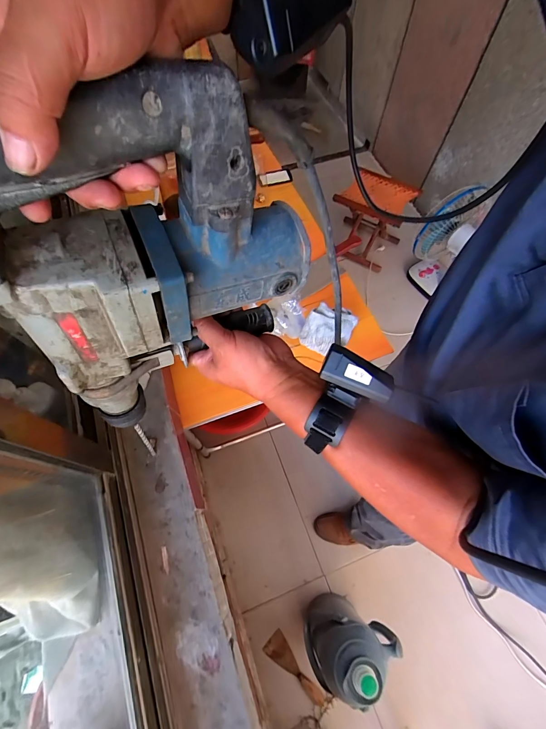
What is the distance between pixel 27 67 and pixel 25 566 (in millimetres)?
428

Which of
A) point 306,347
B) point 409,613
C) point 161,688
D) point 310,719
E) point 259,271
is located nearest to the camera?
point 259,271

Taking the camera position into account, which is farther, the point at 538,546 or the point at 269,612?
the point at 269,612

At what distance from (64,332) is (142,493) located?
0.443m

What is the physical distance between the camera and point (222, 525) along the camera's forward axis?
113.2cm

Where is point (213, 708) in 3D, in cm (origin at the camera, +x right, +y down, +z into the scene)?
(-8.4, 49.0, 46.1)

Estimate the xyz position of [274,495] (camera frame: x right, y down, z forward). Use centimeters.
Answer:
(0.4, 49.5, 122.2)

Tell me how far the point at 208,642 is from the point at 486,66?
1833 mm

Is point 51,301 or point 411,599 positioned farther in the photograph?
point 411,599

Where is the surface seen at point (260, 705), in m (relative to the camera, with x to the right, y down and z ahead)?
(-0.036, 0.959, 0.911)

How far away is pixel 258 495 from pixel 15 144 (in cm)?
122.5

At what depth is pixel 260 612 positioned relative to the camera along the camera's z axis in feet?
3.372

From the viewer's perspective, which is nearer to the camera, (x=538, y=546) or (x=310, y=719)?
(x=538, y=546)

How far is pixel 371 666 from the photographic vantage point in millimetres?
678

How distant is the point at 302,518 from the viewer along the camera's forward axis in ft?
3.781

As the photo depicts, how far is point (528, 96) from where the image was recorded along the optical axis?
1.114 meters

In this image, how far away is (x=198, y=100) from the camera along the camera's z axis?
166 mm

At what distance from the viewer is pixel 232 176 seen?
208mm

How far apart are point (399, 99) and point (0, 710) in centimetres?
281.3

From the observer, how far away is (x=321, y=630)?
87.2 cm

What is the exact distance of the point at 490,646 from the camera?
3.385ft

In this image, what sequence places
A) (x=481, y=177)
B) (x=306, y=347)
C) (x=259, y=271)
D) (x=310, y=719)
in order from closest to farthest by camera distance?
(x=259, y=271) < (x=306, y=347) < (x=310, y=719) < (x=481, y=177)

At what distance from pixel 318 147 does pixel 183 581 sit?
203.5 centimetres
